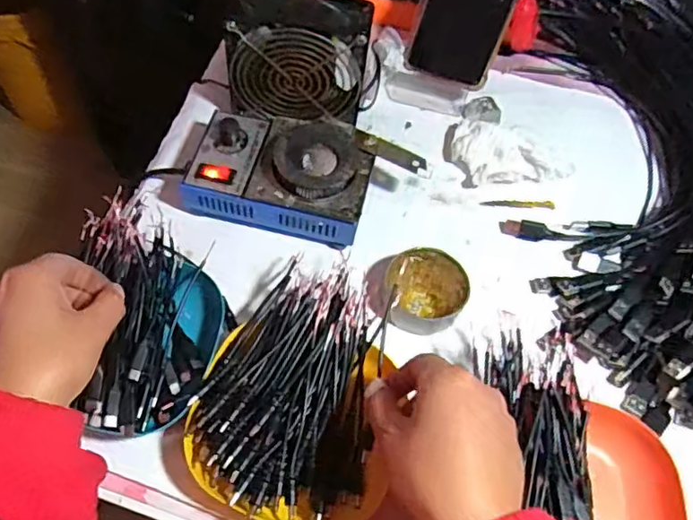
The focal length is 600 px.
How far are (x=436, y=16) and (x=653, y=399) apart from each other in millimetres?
474

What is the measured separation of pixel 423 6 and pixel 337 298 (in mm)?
318

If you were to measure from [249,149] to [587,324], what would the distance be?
0.30 meters

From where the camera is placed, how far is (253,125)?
1.726ft

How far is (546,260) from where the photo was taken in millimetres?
525

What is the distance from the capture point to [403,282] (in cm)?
49.8

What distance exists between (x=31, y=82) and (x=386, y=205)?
2.925 ft

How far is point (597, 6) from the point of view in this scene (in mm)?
634

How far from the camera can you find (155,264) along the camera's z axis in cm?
45.6

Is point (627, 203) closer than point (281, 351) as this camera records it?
No

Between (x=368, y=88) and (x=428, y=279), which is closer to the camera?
(x=428, y=279)

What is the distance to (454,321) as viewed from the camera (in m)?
0.49

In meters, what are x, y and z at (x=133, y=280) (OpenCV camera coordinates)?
(-0.162, 0.015, 0.442)

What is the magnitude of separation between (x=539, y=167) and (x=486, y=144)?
4.9 centimetres

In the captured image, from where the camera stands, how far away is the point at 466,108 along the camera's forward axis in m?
0.60

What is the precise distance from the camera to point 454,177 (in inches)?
22.31

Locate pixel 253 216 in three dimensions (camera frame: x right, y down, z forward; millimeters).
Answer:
(-78, -36, 495)

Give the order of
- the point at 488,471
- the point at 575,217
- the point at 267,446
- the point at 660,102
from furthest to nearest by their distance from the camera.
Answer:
1. the point at 660,102
2. the point at 575,217
3. the point at 267,446
4. the point at 488,471

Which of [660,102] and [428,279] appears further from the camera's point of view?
[660,102]

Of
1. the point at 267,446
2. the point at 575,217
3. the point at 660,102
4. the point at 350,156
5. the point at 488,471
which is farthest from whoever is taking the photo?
the point at 660,102

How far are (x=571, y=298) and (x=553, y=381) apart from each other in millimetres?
94

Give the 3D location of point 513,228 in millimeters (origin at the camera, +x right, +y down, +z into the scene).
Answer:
(139, -27, 539)

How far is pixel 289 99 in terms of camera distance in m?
0.54
